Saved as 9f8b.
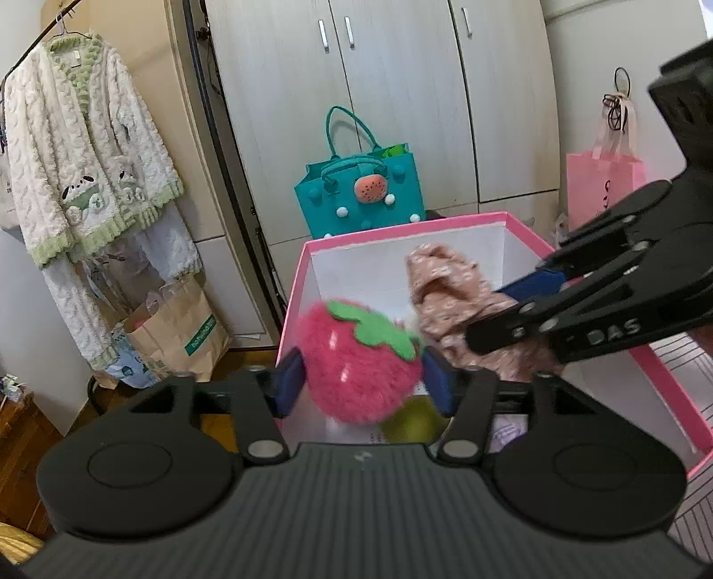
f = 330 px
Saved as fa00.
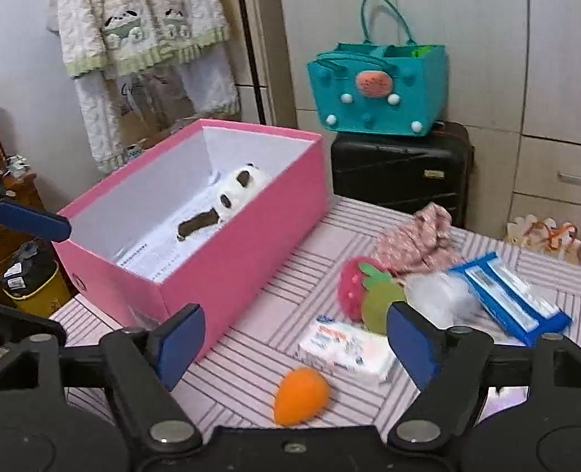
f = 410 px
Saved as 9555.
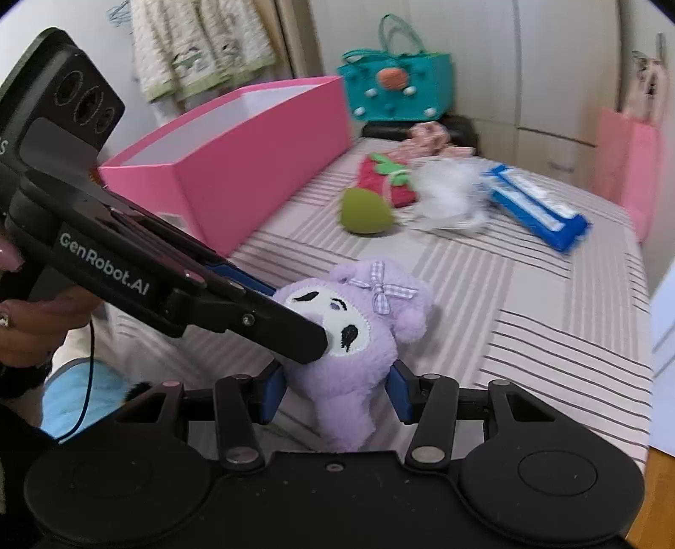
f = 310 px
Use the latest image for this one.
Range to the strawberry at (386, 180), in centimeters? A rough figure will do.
29 cm
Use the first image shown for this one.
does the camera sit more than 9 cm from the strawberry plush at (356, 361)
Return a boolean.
true
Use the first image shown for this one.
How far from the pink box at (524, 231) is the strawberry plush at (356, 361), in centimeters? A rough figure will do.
22 cm
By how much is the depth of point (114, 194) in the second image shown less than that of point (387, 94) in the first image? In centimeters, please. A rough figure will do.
37 cm
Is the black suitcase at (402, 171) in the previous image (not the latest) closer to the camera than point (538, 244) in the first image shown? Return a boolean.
false
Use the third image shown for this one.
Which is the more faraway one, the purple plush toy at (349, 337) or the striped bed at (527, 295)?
the striped bed
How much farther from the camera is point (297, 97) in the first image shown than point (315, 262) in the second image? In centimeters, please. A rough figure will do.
35 cm
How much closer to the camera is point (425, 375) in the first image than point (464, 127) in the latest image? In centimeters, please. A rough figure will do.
69 cm
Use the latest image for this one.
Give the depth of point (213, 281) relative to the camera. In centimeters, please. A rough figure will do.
10 cm
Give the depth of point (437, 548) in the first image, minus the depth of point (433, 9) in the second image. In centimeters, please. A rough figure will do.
-87 cm
